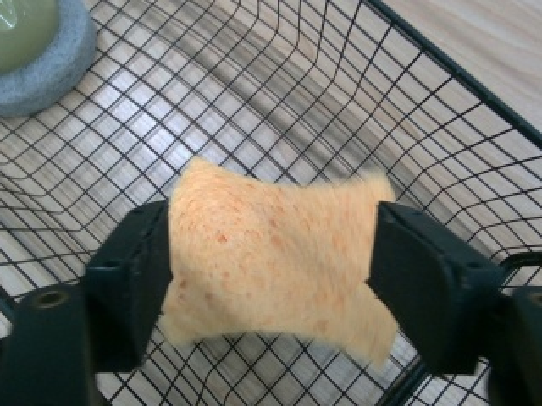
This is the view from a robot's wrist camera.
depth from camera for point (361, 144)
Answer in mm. Point (361, 144) sits about 193mm away.
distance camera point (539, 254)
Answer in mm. Approximately 168mm.
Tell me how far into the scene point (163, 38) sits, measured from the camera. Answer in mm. Point (163, 38) sits about 194mm away.
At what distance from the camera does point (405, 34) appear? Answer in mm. The depth is 123mm.
